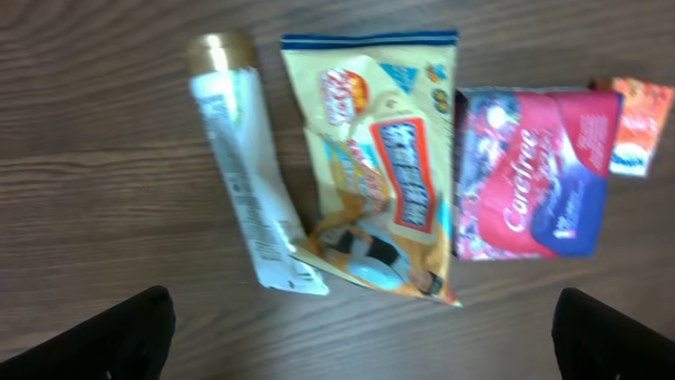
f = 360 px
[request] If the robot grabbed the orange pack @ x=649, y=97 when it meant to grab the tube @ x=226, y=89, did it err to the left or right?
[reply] right
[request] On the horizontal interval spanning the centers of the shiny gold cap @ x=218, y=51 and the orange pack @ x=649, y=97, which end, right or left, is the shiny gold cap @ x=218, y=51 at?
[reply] left
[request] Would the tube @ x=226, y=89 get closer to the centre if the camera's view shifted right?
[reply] no
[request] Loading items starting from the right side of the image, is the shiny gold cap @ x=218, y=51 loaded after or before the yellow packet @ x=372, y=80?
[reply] after
